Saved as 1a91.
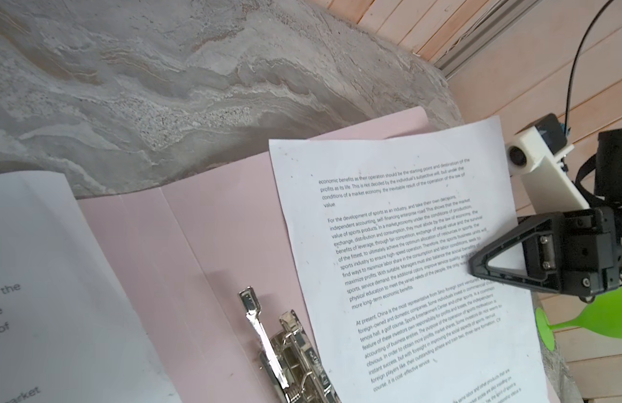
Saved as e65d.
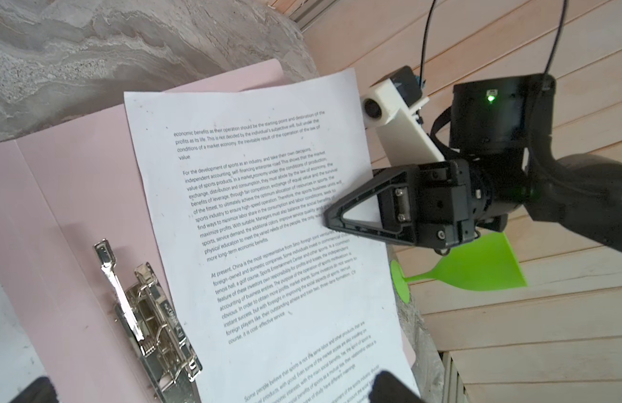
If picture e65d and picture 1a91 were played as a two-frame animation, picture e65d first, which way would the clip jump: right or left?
right
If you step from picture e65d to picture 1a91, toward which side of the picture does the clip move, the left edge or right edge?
right edge
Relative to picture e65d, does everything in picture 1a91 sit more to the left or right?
right
